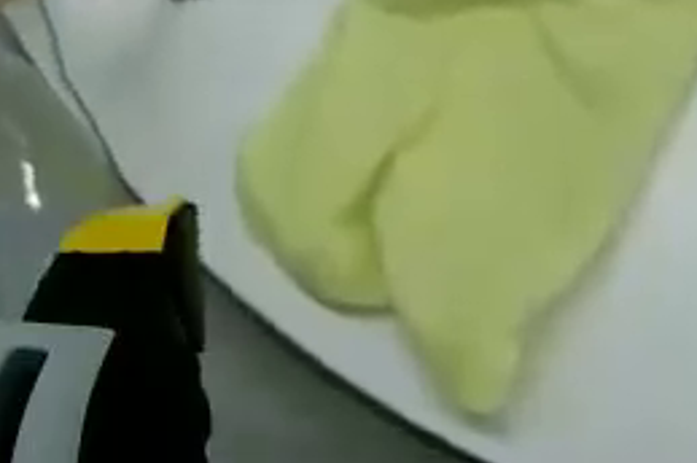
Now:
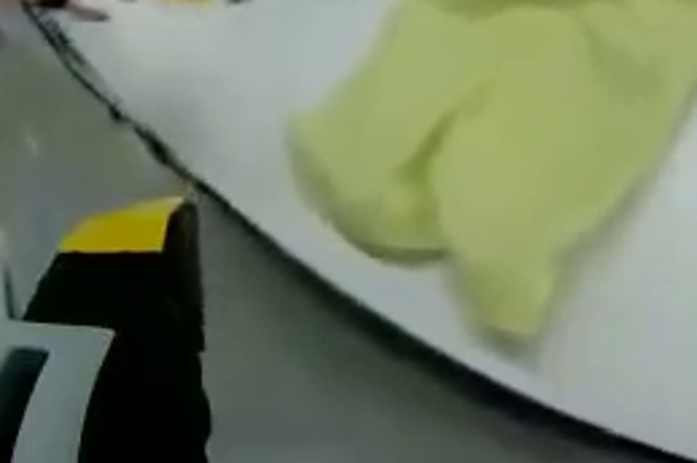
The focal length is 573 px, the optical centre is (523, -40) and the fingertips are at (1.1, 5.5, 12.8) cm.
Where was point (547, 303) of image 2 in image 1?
[514, 367]
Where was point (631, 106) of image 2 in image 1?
[602, 129]
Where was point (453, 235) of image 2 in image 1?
[399, 291]
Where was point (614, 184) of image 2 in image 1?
[588, 229]
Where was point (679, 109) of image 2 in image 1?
[658, 133]
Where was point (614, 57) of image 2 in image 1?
[581, 68]
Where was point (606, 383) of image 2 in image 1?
[584, 455]
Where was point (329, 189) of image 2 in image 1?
[273, 231]
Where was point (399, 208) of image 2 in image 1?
[343, 257]
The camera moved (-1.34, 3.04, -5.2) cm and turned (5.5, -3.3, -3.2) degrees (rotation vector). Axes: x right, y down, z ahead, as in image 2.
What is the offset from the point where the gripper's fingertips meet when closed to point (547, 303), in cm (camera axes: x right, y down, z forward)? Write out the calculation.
In image 1: (514, 367)
Lens distortion: too large to triangulate
Depth ≈ 24.5 cm
Right of the camera ≈ 1.2 cm
Down from the camera ≈ 16.9 cm
From the fingertips = (right, down, depth) − fingertips = (1.2, 16.9, 24.5) − (1.1, 5.5, 12.8) = (0.1, 11.4, 11.7) cm
If I closed now, would that point be between the fingertips? no
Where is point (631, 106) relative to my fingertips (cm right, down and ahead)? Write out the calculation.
In image 1: (602, 129)
Lens distortion: small
With the camera's turn undone = (602, 129) rotated by (-5.5, 3.3, 3.2) degrees = (628, 198)
Parallax in y = 198 − 106 = 92 px
Pixels from centre = 198 − (-40) = 238 px
Depth = (focal length × move down − pixels from centre × move ahead) / parallax = (573 × 3.04 − 238 × (-5.2)) / 92 = (1741.92 − (-1237.6)) / 92 = 2979.52 / 92 = 32.4 cm
Right of the camera ≈ 6.3 cm
Down from the camera ≈ 8.6 cm
From the fingertips = (right, down, depth) − fingertips = (6.3, 8.6, 32.4) − (1.1, 5.5, 12.8) = (5.2, 3.1, 19.6) cm
If I closed now, would that point be between the fingertips? no
